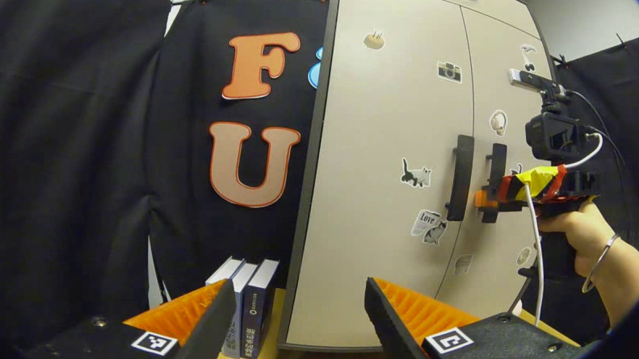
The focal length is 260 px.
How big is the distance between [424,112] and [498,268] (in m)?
0.38

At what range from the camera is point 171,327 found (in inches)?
3.25

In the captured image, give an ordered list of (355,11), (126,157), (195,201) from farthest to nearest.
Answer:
1. (195,201)
2. (126,157)
3. (355,11)

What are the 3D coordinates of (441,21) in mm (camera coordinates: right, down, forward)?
(244, -333, 366)

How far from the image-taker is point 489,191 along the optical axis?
0.35m

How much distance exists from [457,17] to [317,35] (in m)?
0.60

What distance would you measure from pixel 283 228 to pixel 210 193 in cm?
30.9

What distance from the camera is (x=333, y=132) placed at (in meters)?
0.38

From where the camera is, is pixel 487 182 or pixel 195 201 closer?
pixel 487 182

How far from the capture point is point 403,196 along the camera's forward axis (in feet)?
1.28

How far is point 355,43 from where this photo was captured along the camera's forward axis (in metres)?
0.37

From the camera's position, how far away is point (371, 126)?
38.0cm

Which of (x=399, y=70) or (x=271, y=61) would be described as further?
(x=271, y=61)

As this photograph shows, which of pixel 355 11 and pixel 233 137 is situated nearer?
pixel 355 11

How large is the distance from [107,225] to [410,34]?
1.03m

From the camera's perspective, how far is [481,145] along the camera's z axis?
383mm

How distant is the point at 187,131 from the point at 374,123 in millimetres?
772

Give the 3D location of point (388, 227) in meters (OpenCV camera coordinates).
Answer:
(0.110, 0.087, 0.393)

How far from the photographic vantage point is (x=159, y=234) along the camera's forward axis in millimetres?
868

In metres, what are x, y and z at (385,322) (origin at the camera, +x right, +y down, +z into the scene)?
(0.034, 0.081, 0.107)

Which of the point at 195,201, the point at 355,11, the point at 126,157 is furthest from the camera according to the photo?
the point at 195,201

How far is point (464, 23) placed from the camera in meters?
0.36

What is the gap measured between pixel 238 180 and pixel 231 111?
0.28 metres
